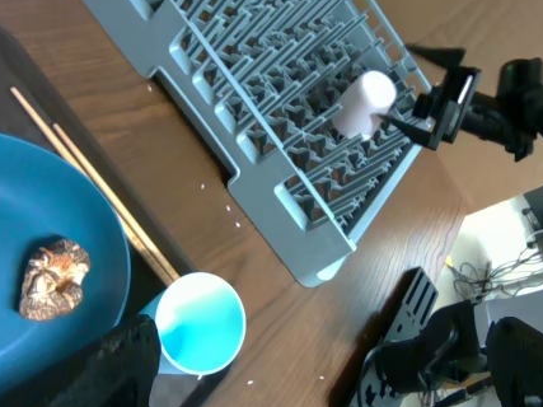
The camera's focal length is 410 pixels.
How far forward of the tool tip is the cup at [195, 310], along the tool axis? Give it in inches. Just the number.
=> 8.3
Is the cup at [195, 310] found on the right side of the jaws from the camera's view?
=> no
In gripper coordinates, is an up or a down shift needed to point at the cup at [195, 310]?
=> down
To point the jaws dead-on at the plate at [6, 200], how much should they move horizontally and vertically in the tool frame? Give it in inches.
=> 9.9 to the left, 3.0 down
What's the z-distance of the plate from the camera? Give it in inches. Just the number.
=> 12.7
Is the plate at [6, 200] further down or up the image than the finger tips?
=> up
